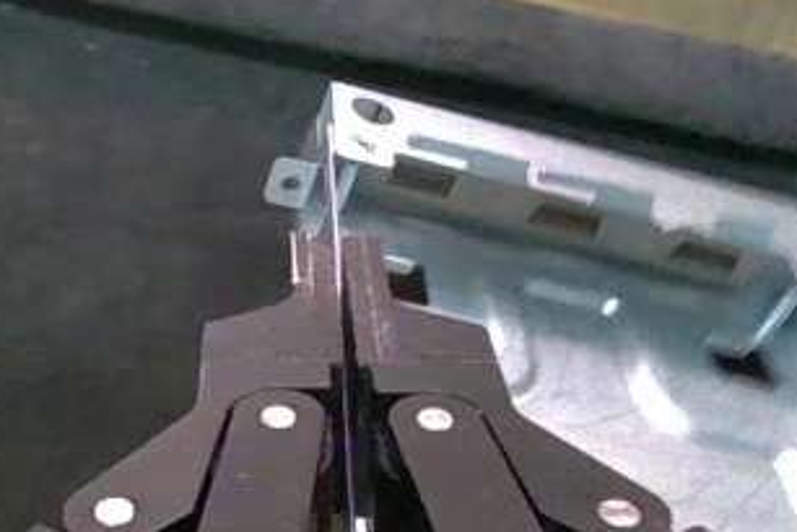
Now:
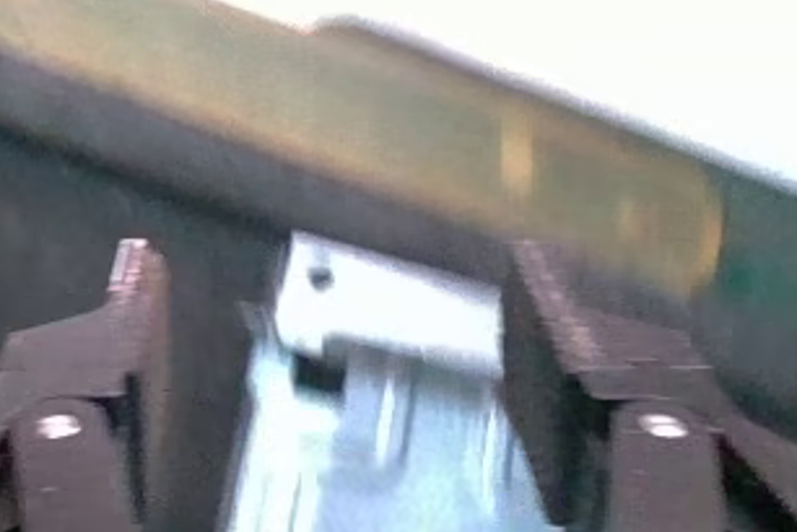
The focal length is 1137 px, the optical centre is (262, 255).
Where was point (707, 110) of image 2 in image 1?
out of view
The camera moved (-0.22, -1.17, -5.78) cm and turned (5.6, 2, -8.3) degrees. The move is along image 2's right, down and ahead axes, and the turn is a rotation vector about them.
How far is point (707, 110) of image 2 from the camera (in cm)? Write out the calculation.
In image 1: out of view, so can't triangulate
Depth ≈ 38.8 cm
